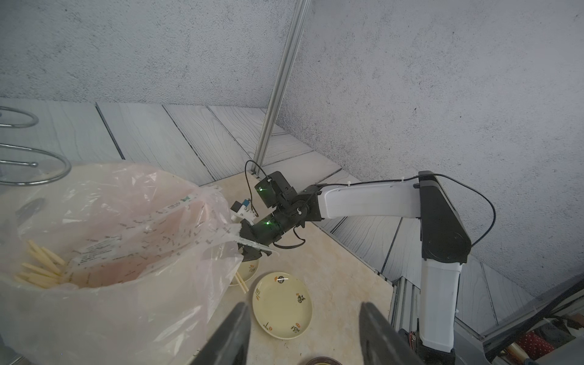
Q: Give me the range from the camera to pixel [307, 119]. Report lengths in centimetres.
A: roughly 74.2 centimetres
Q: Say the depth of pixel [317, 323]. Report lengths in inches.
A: roughly 19.5 inches
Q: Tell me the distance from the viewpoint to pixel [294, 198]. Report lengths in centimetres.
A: roughly 41.7 centimetres
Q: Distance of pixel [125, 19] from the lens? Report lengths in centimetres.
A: roughly 34.2 centimetres
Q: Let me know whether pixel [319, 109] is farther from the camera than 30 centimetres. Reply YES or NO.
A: YES
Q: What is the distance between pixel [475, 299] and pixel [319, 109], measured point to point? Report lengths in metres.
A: roughly 0.783 metres
